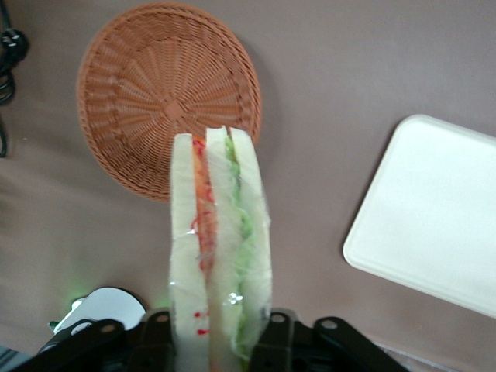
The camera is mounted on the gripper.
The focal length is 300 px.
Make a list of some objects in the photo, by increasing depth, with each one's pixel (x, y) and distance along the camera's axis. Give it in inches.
1. brown wicker basket: [156, 72], 18.9 in
2. white plastic tray: [425, 222], 19.1 in

